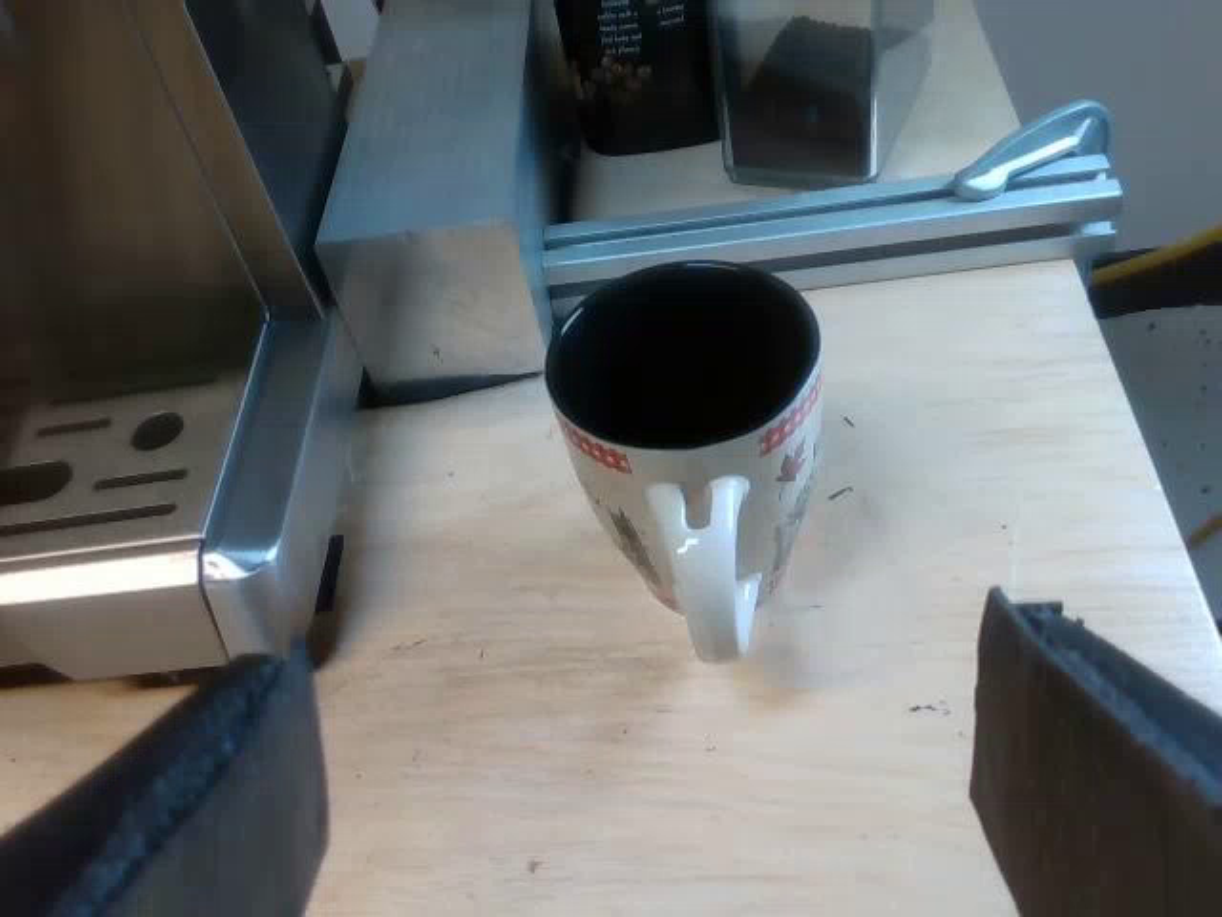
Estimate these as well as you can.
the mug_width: 7.4 centimeters
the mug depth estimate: 40.3 centimeters
